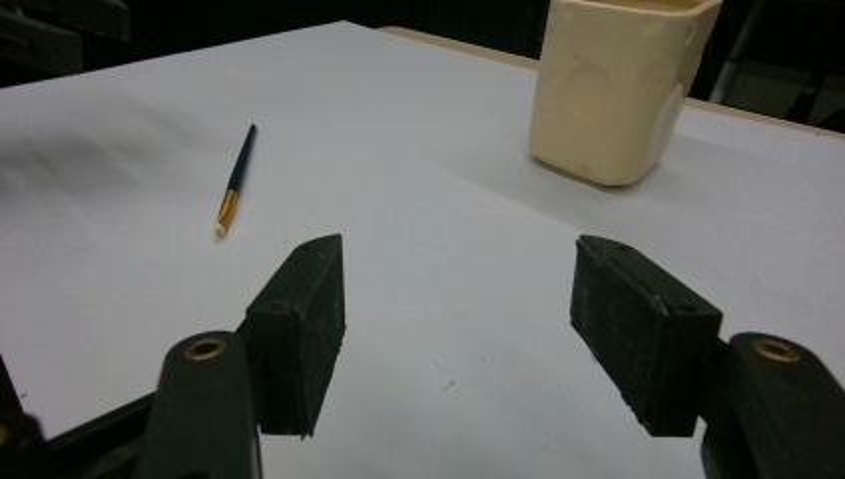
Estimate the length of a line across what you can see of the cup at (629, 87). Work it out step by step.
Real size ≈ 8.9 cm
Opposite edges: (539, 71), (682, 97)
Size in pixels = √((682 − 539)² + (97 − 71)²) = 145 px
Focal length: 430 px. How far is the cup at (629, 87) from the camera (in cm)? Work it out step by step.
Distance = focal length × real size ÷ size in pixels = 430 × 8.9 ÷ 145 = 26.4 cm
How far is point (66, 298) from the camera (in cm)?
21.1
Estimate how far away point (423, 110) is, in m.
0.40
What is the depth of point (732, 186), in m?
0.30
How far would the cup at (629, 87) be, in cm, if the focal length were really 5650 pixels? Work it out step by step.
Distance = focal length × real size ÷ size in pixels = 5650 × 8.9 ÷ 145 = 346.8 cm
